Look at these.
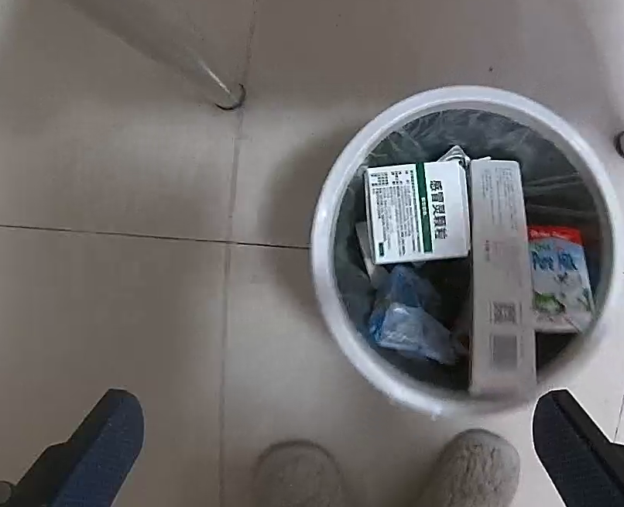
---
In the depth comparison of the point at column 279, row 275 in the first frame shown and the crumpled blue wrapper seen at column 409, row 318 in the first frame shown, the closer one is the crumpled blue wrapper seen at column 409, row 318 in the first frame shown.
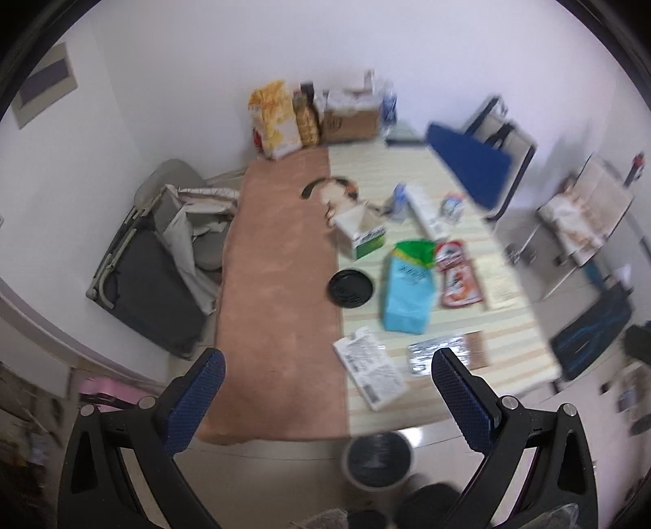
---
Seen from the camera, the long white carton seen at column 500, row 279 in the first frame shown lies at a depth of 35.1 cm.
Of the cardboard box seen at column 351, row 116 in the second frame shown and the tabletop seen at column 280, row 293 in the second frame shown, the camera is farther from the cardboard box.
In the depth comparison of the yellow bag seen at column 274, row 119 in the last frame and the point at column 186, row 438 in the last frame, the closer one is the point at column 186, row 438 in the last frame.
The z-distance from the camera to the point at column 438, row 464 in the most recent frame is 77.5 cm.
